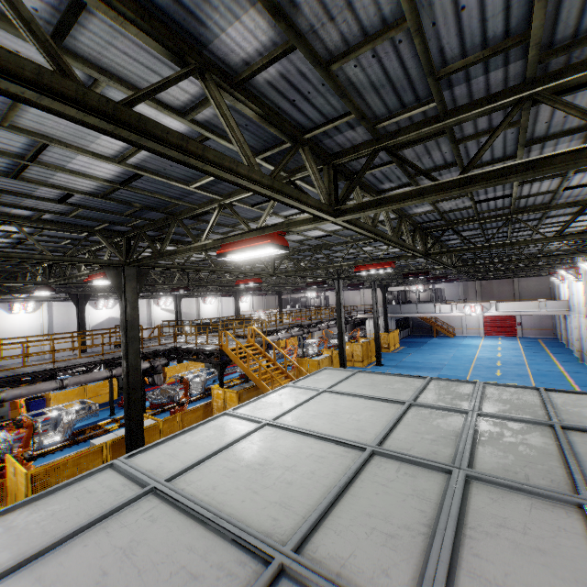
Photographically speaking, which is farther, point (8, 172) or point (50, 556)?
point (8, 172)

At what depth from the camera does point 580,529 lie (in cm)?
254

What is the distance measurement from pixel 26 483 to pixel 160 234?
320 inches

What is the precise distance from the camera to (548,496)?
292 cm

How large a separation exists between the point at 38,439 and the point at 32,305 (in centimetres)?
2194

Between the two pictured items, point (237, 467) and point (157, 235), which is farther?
point (157, 235)

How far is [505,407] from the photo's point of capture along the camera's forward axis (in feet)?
17.2

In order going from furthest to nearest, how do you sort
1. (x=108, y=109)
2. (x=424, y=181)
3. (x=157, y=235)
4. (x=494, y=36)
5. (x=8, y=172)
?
(x=157, y=235)
(x=424, y=181)
(x=8, y=172)
(x=494, y=36)
(x=108, y=109)

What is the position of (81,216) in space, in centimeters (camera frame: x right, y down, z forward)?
(-567, -205, 784)

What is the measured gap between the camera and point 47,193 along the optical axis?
246 inches

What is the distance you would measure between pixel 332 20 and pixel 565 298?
3959 cm

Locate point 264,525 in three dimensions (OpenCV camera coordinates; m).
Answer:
(-0.28, 2.21, 2.79)

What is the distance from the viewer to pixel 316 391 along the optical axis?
679 centimetres

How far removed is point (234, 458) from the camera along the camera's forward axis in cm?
404

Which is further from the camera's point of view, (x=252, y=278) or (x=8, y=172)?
(x=252, y=278)

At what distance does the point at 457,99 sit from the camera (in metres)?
3.95

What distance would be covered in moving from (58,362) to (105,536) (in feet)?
50.5

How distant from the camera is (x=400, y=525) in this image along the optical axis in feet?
8.86

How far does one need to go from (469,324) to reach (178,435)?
156 ft

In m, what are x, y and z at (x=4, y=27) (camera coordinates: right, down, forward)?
(-2.51, -2.31, 2.54)

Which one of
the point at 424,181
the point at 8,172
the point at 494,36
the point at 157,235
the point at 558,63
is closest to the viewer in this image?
the point at 494,36

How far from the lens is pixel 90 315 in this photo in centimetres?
3525

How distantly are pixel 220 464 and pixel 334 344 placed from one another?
3497 centimetres
